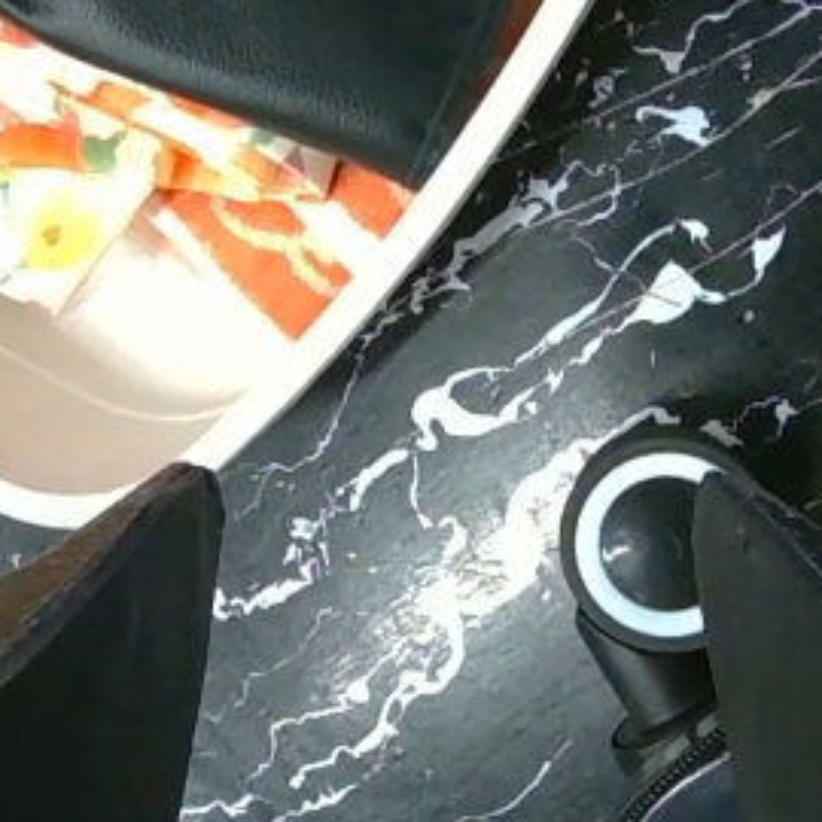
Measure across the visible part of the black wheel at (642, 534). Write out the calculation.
True size ≈ 5.3 cm
Edges: (618, 641), (665, 433)
Size in pixels = √((665 - 618)² + (641 - 433)²) = 213 px
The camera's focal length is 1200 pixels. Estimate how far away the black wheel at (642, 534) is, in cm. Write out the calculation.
Depth = focal length × true size / size in pixels = 1200 × 5.3 / 213 = 29.9 cm
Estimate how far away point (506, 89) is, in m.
0.268
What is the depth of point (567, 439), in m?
0.351
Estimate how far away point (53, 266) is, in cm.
31.8
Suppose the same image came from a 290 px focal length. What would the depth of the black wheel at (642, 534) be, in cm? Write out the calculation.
Depth = focal length × true size / size in pixels = 290 × 5.3 / 213 = 7.2 cm
